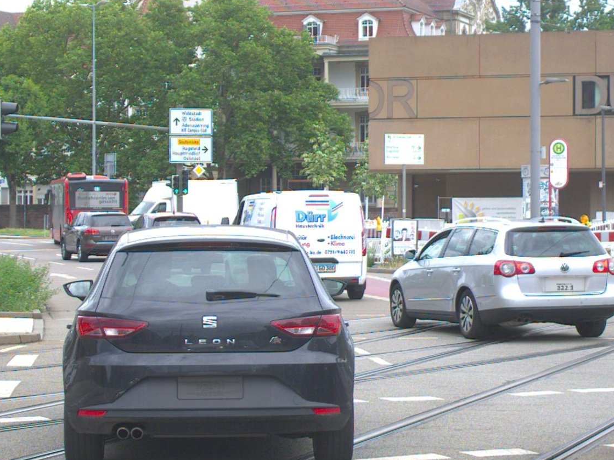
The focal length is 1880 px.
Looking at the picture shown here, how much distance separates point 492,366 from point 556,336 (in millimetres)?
4633

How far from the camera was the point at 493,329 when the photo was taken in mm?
22719

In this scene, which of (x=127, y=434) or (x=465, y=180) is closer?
(x=127, y=434)

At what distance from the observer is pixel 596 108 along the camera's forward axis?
63.9 m

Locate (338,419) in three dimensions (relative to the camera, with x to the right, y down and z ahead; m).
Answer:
(0.18, 1.04, 10.35)

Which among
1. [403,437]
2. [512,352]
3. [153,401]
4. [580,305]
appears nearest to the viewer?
[153,401]

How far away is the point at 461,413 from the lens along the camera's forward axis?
14.3 metres

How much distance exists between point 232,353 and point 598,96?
54914 millimetres

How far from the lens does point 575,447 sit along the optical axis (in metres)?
12.4

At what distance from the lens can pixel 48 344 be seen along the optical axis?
73.1 ft

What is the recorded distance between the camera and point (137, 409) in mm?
10253

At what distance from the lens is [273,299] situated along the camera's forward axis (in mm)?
10385

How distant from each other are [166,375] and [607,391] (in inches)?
266

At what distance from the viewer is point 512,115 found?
64.8 metres

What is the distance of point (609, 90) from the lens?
63.9 meters

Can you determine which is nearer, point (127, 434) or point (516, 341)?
point (127, 434)

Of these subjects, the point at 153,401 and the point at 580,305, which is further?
the point at 580,305

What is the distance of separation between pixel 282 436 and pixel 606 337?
13246mm

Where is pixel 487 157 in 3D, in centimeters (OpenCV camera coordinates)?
(625, -250, 6513)

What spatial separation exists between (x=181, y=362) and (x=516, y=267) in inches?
489

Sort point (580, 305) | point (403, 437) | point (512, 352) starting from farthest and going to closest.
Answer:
point (580, 305) > point (512, 352) > point (403, 437)

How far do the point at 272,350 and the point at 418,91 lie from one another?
56208 mm

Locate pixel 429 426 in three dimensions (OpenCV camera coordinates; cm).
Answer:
(87, 139, 1344)
